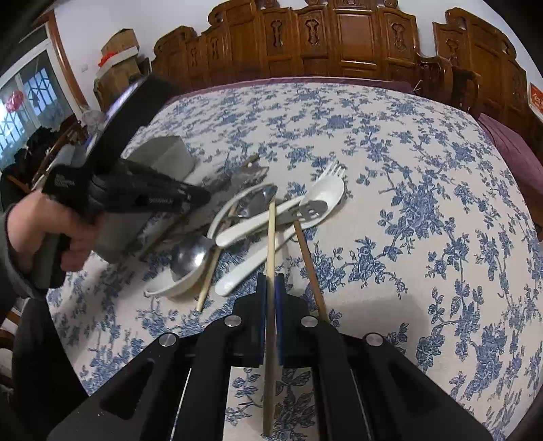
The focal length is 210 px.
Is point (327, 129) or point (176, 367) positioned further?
point (327, 129)

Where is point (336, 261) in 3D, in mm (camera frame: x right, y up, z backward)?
(55, -27, -168)

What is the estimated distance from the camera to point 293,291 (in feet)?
0.529

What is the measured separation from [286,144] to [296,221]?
5.99 inches

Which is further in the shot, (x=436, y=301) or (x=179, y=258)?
(x=179, y=258)

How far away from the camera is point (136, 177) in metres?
0.134

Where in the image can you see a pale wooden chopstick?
(270,237)

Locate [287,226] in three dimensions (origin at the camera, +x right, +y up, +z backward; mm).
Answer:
(17, 2, -199)

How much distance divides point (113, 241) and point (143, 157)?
0.619 feet

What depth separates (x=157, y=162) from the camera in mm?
240

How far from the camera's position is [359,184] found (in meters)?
0.216

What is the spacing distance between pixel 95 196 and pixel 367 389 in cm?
17.8

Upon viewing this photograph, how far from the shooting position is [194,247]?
184 mm

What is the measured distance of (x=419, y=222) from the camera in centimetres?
17.1

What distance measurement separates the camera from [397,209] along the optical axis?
18.5cm

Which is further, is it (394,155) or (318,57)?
(318,57)

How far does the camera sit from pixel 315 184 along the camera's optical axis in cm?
21.2

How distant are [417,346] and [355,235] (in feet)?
0.371
